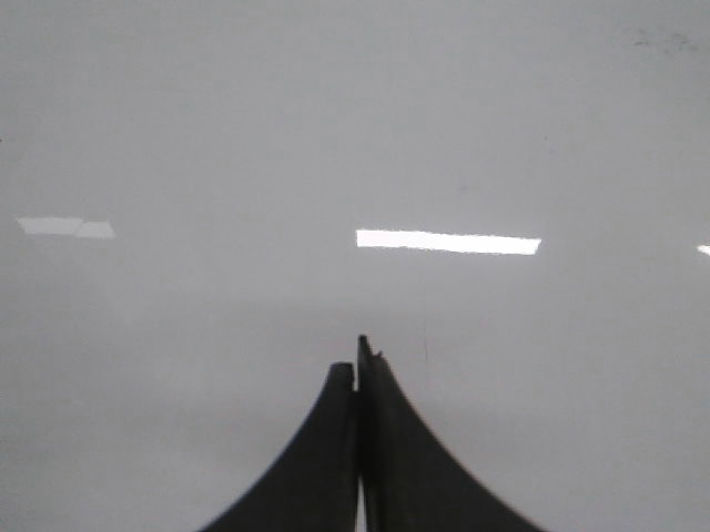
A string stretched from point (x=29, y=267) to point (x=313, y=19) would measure 234 millimeters.
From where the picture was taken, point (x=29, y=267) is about 345 millimeters away.
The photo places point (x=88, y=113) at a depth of 344 millimeters.
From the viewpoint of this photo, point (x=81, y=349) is 338 millimeters away.
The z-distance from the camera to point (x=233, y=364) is 325 millimeters.
